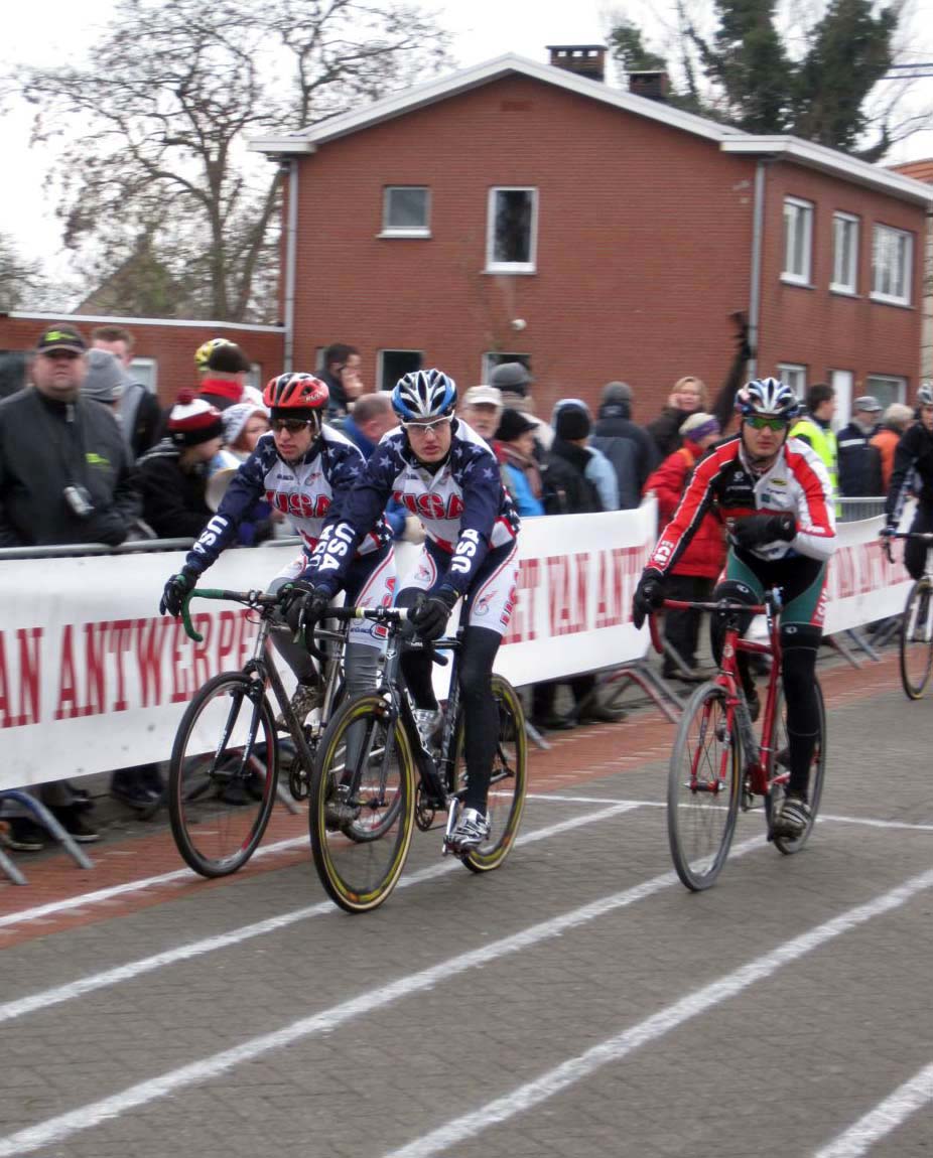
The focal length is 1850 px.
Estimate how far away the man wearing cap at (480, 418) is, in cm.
1053.9
